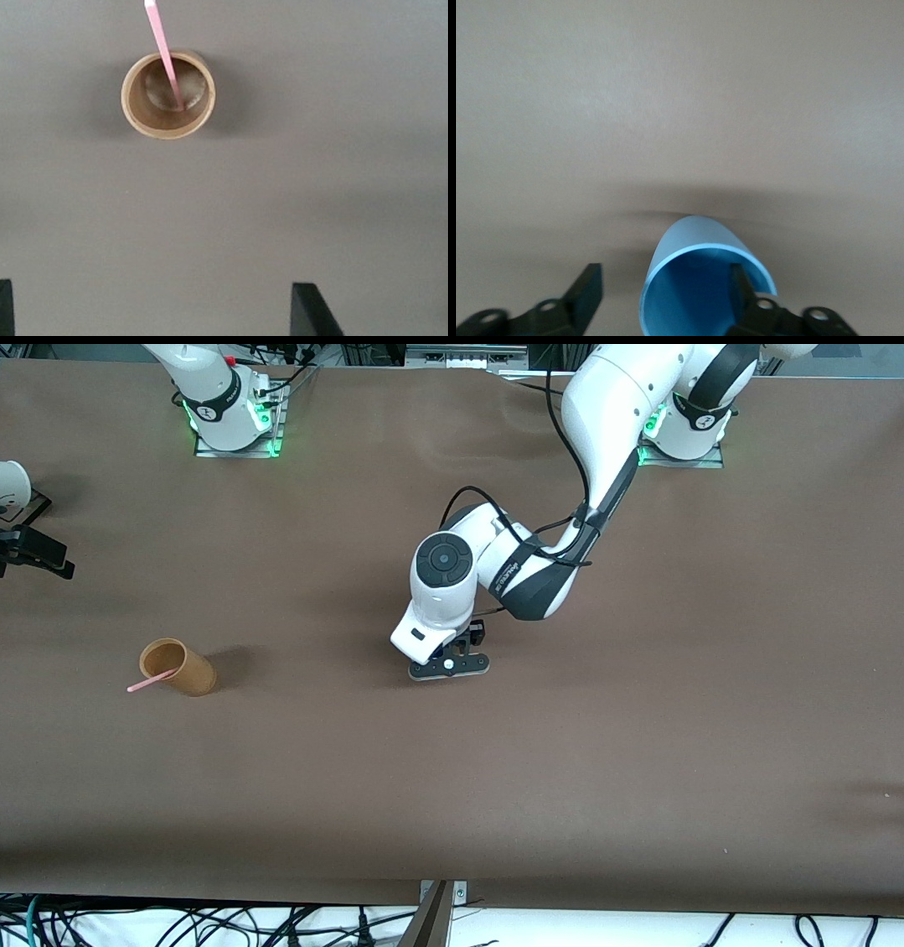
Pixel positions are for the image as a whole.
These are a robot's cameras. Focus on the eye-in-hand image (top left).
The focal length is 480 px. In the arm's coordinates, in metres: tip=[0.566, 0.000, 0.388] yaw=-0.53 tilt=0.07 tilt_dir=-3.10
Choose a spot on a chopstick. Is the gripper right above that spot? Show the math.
Chopstick: pixel (164, 53)
Where the gripper would land: (194, 122)
Gap right in the image ≈ -0.019 m
Gap up in the image ≈ 0.080 m
Image right, in the arm's axes = (cos(yaw), sin(yaw)) = (cos(-0.53), sin(-0.53)) = (0.863, -0.506)
Image up, in the arm's axes = (-sin(yaw), cos(yaw)) = (0.506, 0.863)
Move = gap right × image right + gap up × image up = -0.019 × (0.863, -0.506) + 0.080 × (0.506, 0.863) = (0.024, 0.079) m
Goal = tip + move = (0.566, 0.000) + (0.024, 0.079) = (0.590, 0.079) m
Distance to move = √(0.024² + 0.079²) = 0.083 m
Lined up (within 0.02 m)? 0.083 ≥ 0.02, so no
